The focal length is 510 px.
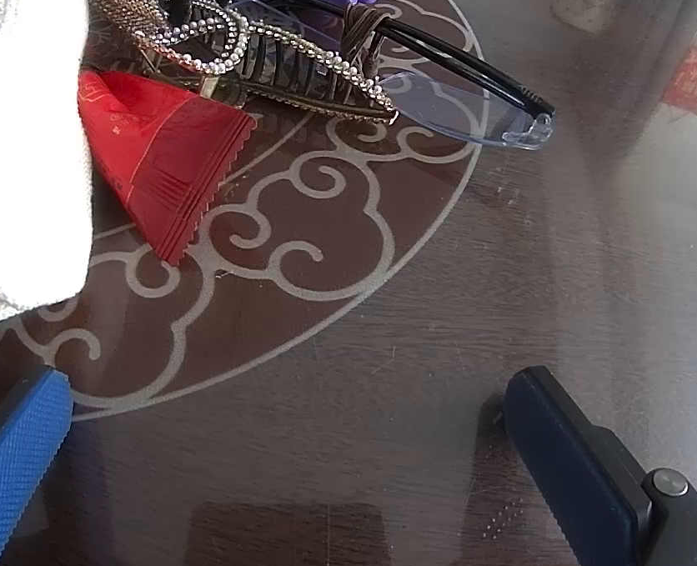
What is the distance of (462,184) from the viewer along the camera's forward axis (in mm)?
156

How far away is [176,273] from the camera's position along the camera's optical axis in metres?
0.13

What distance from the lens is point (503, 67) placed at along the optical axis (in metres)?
0.19

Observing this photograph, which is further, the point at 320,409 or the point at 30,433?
the point at 320,409

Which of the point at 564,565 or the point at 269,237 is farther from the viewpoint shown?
the point at 269,237

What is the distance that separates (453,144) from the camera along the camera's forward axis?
0.16m

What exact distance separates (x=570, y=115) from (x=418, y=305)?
109mm

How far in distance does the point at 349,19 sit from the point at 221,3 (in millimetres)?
43

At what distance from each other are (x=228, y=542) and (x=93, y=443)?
0.127 ft

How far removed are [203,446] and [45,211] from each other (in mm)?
62

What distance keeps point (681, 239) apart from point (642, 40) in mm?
139

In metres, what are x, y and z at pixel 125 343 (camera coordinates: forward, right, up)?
(0.120, -0.055, -0.016)

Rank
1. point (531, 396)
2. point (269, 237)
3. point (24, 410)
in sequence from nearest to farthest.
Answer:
point (24, 410), point (531, 396), point (269, 237)

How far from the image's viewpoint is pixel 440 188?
154 mm

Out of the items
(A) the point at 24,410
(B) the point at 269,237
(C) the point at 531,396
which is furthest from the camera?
(B) the point at 269,237

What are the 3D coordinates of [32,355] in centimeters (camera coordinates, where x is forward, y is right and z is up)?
(11.4, -8.0, -2.1)

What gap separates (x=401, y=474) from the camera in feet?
0.37

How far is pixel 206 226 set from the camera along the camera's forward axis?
0.456 ft

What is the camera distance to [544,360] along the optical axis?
129mm

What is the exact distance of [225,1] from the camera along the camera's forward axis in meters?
0.13

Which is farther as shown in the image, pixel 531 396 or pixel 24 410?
pixel 531 396

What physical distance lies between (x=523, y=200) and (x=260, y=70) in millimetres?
92

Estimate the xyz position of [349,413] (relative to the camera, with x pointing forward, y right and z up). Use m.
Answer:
(0.118, 0.001, -0.031)
